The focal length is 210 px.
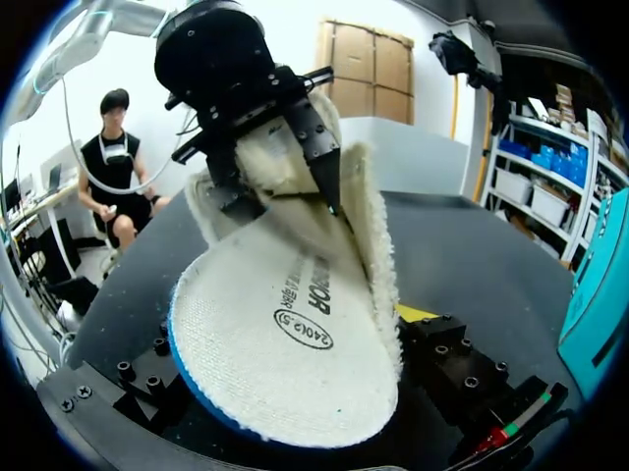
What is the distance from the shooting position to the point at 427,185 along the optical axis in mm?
411

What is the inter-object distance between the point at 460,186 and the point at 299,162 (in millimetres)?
494

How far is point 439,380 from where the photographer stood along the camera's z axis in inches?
1.93

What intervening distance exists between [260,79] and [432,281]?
8.26 inches

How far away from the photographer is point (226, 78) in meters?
0.101

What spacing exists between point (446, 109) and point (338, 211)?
2.196 meters

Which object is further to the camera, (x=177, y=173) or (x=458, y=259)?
(x=177, y=173)

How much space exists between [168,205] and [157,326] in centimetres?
25.6

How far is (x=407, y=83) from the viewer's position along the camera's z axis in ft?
4.207

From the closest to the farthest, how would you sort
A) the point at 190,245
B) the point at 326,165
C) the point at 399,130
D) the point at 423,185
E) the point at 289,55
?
the point at 326,165 → the point at 190,245 → the point at 399,130 → the point at 423,185 → the point at 289,55

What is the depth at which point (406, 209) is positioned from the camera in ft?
1.036

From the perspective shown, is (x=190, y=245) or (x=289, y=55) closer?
(x=190, y=245)

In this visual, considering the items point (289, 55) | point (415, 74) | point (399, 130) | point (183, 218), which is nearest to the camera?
point (183, 218)

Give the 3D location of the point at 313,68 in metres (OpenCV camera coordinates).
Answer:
(-0.015, -1.230, 1.195)

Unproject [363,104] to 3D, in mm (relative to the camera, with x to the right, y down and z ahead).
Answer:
(355, -949, 1297)

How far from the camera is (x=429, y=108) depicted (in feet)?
4.722

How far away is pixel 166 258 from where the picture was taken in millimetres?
164

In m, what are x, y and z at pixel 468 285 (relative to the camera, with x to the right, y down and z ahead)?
(0.145, 0.049, 0.153)

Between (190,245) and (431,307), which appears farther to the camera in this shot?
(190,245)

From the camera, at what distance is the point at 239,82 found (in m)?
0.108

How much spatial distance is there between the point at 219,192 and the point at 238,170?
1.9 cm

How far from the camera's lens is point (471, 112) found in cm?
136.1

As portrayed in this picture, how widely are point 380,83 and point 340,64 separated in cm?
35.2
